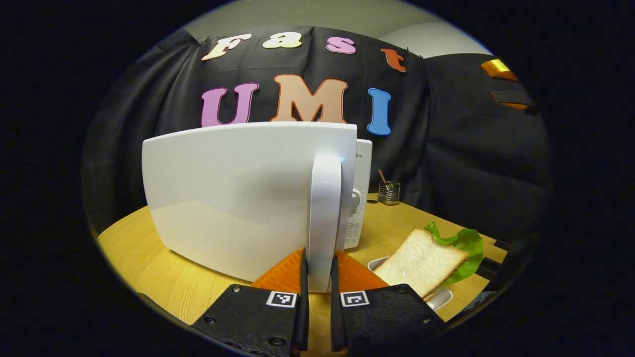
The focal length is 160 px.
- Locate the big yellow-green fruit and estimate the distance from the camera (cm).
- I'd need a view that shows the big yellow-green fruit, and this one doesn't.
- At which pixel can you see the holder, and how far away, in cm?
- <389, 192>, 60.4cm
